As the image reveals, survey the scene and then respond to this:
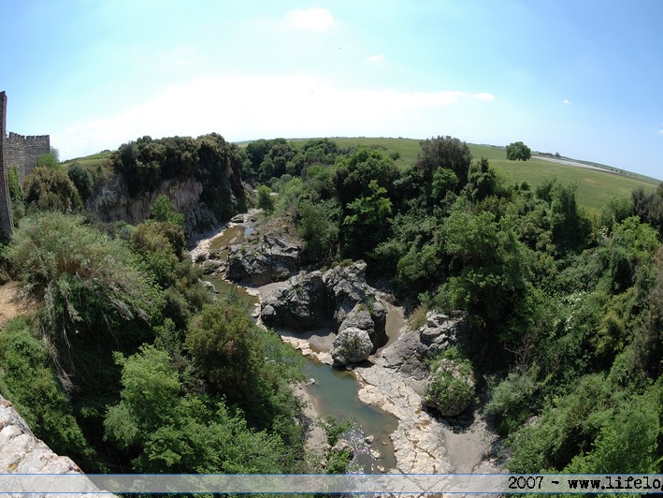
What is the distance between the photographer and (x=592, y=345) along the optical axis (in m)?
20.5

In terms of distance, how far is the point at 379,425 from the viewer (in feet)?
73.3

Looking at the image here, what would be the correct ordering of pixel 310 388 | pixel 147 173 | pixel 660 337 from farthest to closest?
1. pixel 147 173
2. pixel 310 388
3. pixel 660 337

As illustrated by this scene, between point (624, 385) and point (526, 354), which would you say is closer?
point (624, 385)

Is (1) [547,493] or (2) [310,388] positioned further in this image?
(2) [310,388]

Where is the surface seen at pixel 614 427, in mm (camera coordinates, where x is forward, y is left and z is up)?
(14658, -9135, -5746)

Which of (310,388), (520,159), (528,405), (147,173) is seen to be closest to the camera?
(528,405)

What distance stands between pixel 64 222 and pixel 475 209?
83.8ft

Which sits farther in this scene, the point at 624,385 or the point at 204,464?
the point at 624,385

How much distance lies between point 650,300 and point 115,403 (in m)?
20.7

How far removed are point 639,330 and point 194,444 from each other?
56.4ft

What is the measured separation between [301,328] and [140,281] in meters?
14.4

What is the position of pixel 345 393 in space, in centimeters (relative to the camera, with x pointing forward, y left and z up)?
(2488, -77, -796)

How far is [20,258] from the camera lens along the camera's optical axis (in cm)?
1748

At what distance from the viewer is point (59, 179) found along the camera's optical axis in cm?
3062

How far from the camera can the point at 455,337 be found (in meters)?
25.7

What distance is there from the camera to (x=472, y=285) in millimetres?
24966

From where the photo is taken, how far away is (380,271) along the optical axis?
120 ft

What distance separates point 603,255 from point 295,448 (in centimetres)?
1818

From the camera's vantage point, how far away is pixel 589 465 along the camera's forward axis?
14.3 metres

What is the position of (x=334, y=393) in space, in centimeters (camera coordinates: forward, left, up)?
(2488, -15, -796)

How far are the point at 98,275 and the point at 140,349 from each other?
3.26m

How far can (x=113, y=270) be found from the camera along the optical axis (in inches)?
694
